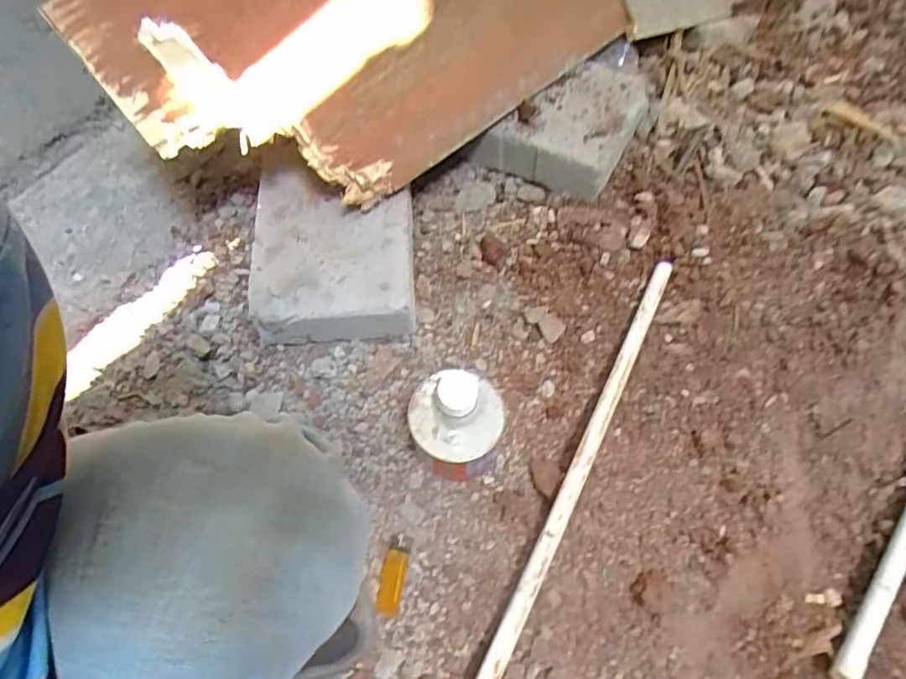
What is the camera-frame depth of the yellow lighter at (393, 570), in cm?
58.1
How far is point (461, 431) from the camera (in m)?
0.565
